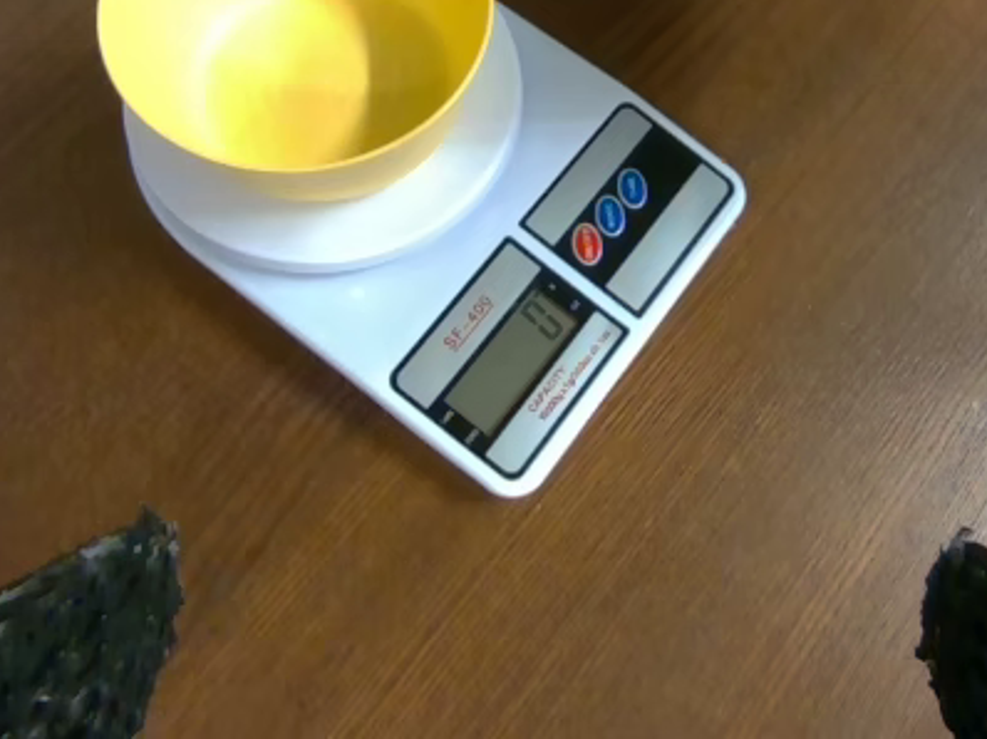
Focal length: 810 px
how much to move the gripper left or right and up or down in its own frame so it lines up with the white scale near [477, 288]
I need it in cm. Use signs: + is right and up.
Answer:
-3, -5
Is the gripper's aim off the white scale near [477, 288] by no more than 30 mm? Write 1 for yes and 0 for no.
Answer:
0
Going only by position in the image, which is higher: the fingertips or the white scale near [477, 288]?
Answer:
the white scale near [477, 288]
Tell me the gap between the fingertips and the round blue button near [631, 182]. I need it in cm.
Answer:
23
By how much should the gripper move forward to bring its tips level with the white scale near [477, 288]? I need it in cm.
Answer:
19
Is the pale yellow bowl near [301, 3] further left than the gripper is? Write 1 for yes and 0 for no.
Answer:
1
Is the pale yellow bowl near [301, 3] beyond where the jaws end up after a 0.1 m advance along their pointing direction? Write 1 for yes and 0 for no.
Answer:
1
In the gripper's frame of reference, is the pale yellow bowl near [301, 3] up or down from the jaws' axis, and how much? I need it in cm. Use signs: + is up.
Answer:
4
